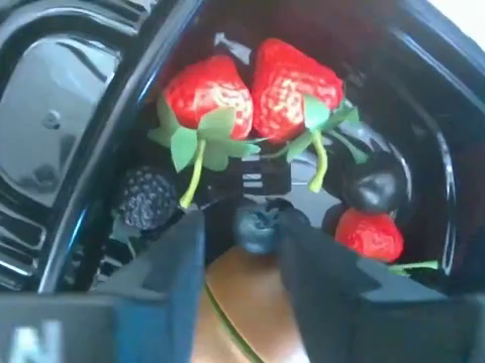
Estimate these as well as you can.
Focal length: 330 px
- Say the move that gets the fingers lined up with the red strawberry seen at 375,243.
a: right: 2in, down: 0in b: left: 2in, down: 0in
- a
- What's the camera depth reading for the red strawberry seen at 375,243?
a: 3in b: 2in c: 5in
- c
